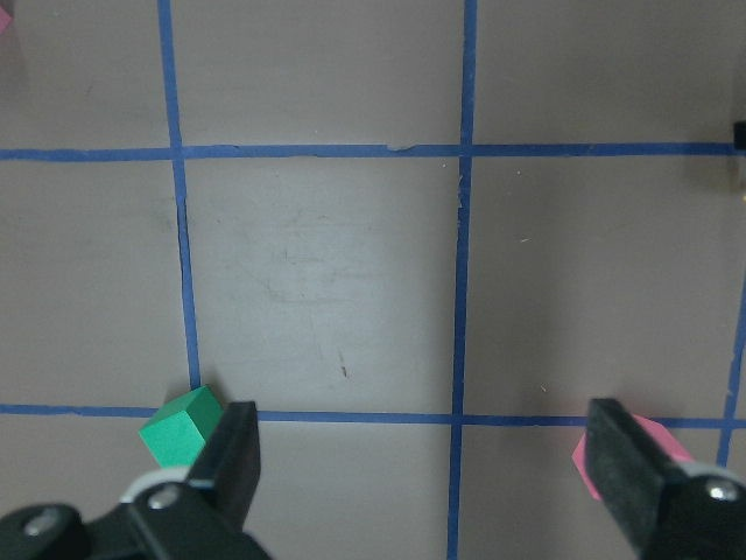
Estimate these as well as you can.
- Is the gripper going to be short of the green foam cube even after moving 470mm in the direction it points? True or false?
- false
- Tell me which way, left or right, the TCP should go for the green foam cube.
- left
